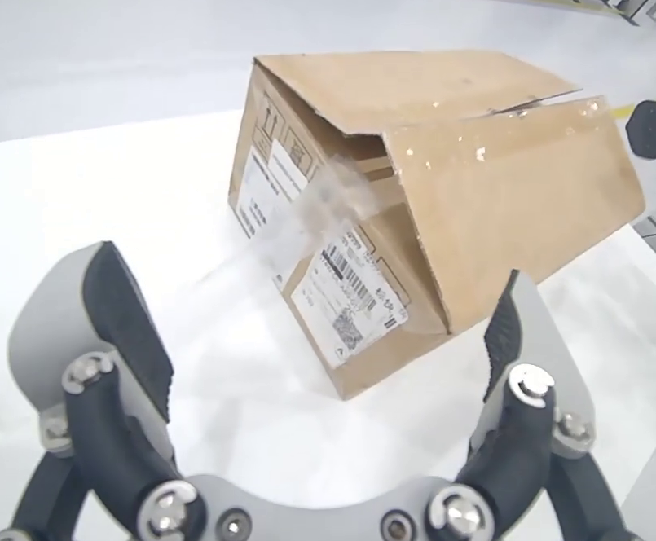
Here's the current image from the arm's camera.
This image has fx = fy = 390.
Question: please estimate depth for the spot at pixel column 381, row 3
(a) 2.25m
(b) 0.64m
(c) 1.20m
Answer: a

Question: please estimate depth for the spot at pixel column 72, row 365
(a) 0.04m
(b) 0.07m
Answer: b

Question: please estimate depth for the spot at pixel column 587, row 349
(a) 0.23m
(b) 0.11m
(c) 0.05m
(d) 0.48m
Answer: d

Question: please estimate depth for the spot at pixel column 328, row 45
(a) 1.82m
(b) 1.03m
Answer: a

